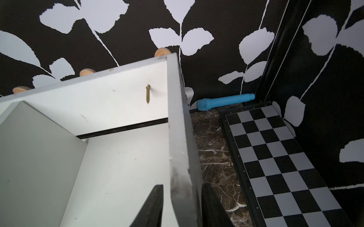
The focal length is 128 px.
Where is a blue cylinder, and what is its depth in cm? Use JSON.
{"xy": [224, 102], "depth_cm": 51.4}
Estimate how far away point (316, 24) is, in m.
0.280
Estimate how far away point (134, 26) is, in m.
0.312
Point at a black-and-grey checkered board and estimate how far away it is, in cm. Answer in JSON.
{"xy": [275, 157], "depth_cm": 34.7}
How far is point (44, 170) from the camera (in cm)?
16.3
